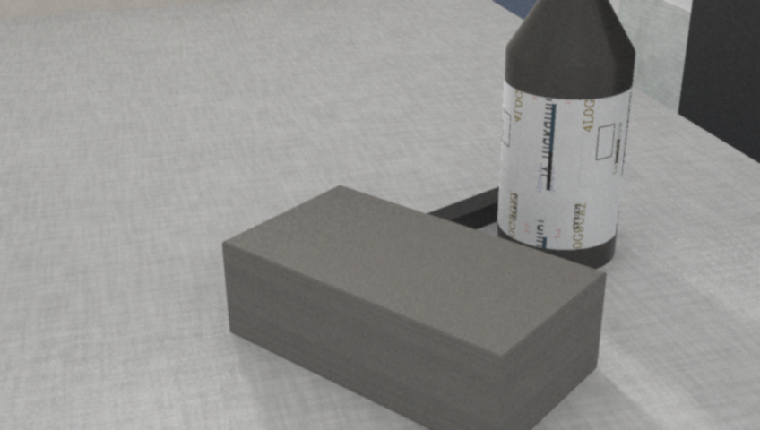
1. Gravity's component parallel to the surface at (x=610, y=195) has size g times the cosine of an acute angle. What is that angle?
0°
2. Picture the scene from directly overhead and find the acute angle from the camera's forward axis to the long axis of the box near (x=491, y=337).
51°
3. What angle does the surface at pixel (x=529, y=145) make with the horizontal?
90°
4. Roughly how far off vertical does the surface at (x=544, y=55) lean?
32°
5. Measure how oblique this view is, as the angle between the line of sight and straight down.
64°
